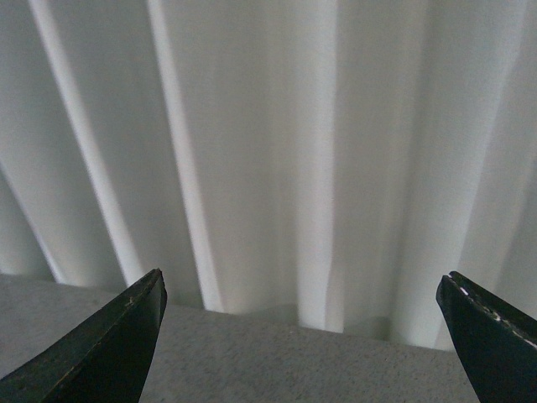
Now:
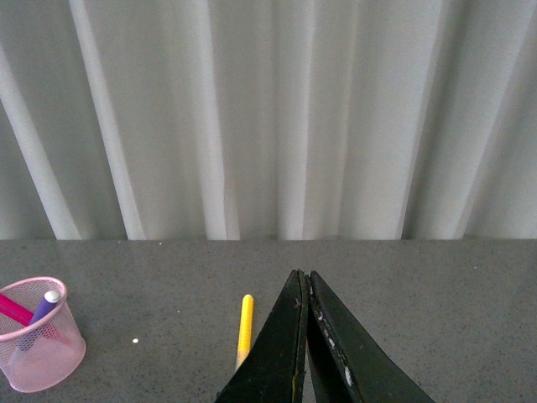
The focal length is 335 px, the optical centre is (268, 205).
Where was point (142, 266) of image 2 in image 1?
[215, 357]
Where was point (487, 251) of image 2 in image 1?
out of view
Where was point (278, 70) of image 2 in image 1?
[429, 115]
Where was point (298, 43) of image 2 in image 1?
[472, 77]
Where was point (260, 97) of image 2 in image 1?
[394, 152]
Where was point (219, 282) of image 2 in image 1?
out of view
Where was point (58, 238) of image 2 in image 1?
hidden
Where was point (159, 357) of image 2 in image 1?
out of view
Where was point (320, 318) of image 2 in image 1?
on the gripper
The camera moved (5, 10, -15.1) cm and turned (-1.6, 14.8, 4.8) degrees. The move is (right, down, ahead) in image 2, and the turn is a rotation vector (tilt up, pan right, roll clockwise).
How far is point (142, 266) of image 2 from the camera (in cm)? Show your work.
In image 1: (215, 357)
Lens distortion: small
Without the rotation = (215, 357) rotated by (1.6, -14.8, -4.8) degrees = (136, 364)
Shift in y = 364 - 266 = 98 px
Pixels from centre = 364 - 205 = 159 px
Depth = (focal length * move down - pixels from centre * move ahead) / shift = (335 * 10 - 159 * (-15.1)) / 98 = (3350 - (-2400.9)) / 98 = 5750.9 / 98 = 58.7 cm
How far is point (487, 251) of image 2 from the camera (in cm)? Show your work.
In image 1: out of view, so can't triangulate
Estimated depth ~ 60.8 cm
